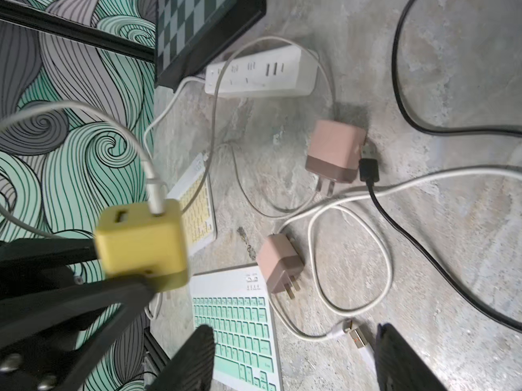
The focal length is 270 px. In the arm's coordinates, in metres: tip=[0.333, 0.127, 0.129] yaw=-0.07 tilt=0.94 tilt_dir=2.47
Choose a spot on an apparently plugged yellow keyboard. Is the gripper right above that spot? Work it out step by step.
Apparently plugged yellow keyboard: at (200, 216)
Spot straight below the gripper: (437, 268)
Error right in the image: about -0.384 m
Error up in the image: about 0.003 m
Image right, in the arm's axes = (cos(yaw), sin(yaw)) = (cos(-0.07), sin(-0.07)) = (0.998, -0.070)
Image up, in the arm's axes = (-sin(yaw), cos(yaw)) = (0.070, 0.998)
Move = error right * image right + error up * image up = -0.384 * (0.998, -0.070) + 0.003 * (0.070, 0.998) = (-0.383, 0.030) m
Goal = tip + move = (0.333, 0.127) + (-0.383, 0.030) = (-0.050, 0.157) m
Distance to move = sqrt((-0.383)^2 + 0.030^2) = 0.384 m
Lined up (within 0.02 m)? 0.384 >= 0.02, so no
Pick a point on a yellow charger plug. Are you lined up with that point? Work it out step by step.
Yellow charger plug: at (138, 239)
Spot straight below the gripper: (437, 268)
Error right in the image: about -0.096 m
Error up in the image: about 0.023 m
Image right, in the arm's axes = (cos(yaw), sin(yaw)) = (cos(-0.07), sin(-0.07)) = (0.998, -0.070)
Image up, in the arm's axes = (-sin(yaw), cos(yaw)) = (0.070, 0.998)
Move = error right * image right + error up * image up = -0.096 * (0.998, -0.070) + 0.023 * (0.070, 0.998) = (-0.094, 0.030) m
Goal = tip + move = (0.333, 0.127) + (-0.094, 0.030) = (0.239, 0.157) m
Distance to move = sqrt((-0.094)^2 + 0.030^2) = 0.099 m
Lined up (within 0.02 m)? 0.099 >= 0.02, so no
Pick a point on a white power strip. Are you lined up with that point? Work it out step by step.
White power strip: at (278, 73)
Spot straight below the gripper: (437, 268)
Error right in the image: about -0.146 m
Error up in the image: about 0.161 m
Image right, in the arm's axes = (cos(yaw), sin(yaw)) = (cos(-0.07), sin(-0.07)) = (0.998, -0.070)
Image up, in the arm's axes = (-sin(yaw), cos(yaw)) = (0.070, 0.998)
Move = error right * image right + error up * image up = -0.146 * (0.998, -0.070) + 0.161 * (0.070, 0.998) = (-0.134, 0.171) m
Goal = tip + move = (0.333, 0.127) + (-0.134, 0.171) = (0.199, 0.298) m
Distance to move = sqrt((-0.134)^2 + 0.171^2) = 0.217 m
Lined up (within 0.02 m)? 0.217 >= 0.02, so no
